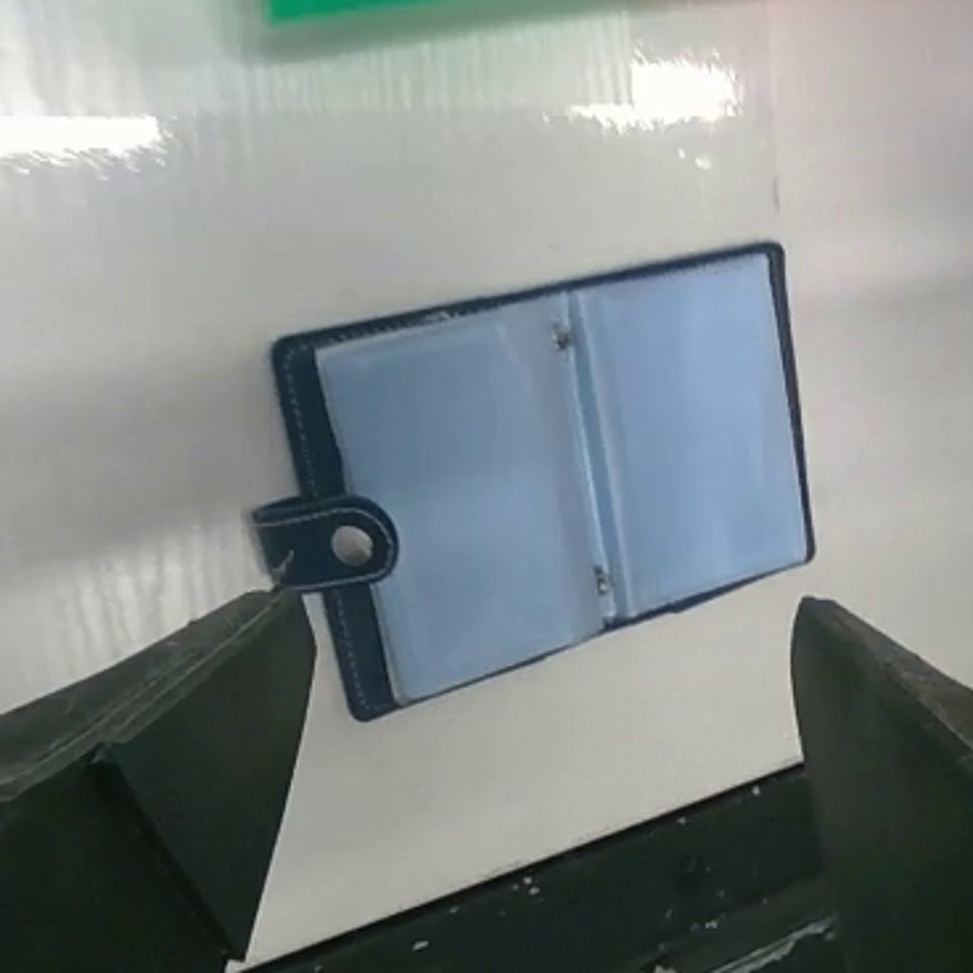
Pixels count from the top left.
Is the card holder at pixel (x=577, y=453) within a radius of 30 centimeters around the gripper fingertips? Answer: yes
